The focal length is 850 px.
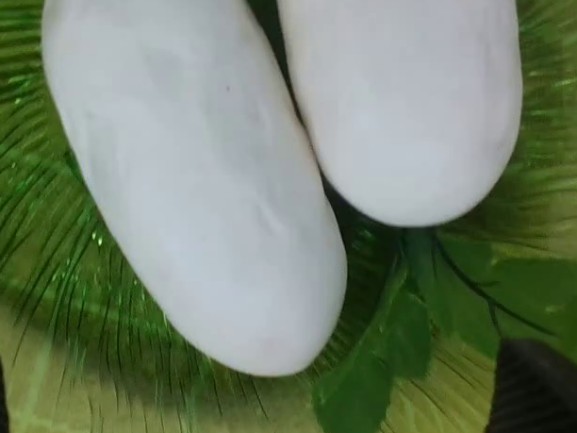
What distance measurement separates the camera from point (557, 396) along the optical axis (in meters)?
0.100

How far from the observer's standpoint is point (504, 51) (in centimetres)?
20.3

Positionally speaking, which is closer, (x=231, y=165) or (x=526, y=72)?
(x=231, y=165)

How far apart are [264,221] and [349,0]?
5.6 cm

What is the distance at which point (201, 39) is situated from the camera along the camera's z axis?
198 millimetres

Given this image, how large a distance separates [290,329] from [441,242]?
0.173 ft

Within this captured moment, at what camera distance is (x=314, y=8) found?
0.662ft

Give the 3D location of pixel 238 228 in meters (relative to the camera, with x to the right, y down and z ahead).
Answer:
(-0.012, 0.003, 0.206)

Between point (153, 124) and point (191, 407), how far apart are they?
98mm

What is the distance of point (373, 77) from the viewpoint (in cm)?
20.0

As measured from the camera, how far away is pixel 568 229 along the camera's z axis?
9.38 inches

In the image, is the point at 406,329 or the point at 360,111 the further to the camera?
the point at 406,329

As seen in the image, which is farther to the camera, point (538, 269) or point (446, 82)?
point (538, 269)

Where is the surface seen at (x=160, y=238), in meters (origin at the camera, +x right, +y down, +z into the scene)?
(-0.031, 0.005, 0.208)

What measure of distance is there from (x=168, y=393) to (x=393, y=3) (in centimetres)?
13.4

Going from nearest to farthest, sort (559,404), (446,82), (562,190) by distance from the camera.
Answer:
(559,404)
(446,82)
(562,190)

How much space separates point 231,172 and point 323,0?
1.80 inches

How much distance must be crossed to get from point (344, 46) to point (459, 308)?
0.086 metres

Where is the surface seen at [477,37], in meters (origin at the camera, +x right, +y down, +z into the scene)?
(0.043, -0.041, 0.199)

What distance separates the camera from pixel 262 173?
0.205 metres

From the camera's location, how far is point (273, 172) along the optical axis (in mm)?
207

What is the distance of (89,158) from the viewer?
8.25 inches

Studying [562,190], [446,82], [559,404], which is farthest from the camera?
[562,190]
